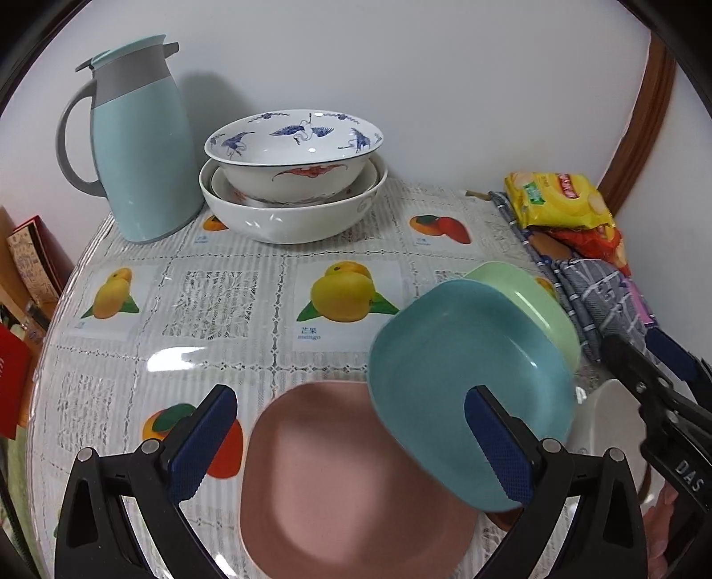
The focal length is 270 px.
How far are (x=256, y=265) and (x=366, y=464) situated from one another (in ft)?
0.644

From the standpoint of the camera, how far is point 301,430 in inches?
6.45

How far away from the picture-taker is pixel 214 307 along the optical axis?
0.216 metres

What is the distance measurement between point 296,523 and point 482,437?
13.0cm

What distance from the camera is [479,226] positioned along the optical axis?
34.1cm

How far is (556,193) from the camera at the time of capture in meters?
0.298

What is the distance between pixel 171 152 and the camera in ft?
0.676

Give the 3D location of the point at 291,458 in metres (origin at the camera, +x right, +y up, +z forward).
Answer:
(-0.039, -0.096, 0.156)

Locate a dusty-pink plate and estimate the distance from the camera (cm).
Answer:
(352, 481), 15.3 cm

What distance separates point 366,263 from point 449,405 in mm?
153

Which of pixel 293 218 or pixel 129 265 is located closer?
pixel 293 218

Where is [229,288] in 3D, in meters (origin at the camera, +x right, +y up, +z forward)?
(-0.110, 0.019, 0.229)

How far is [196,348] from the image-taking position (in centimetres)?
19.2

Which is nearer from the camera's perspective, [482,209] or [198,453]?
[198,453]

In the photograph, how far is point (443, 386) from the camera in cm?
16.6

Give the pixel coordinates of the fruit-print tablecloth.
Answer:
(223, 303)

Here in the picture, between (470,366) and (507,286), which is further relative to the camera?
(507,286)

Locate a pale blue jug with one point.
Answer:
[138, 147]

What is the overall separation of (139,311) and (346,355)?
0.649ft

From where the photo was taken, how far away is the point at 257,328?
209 millimetres
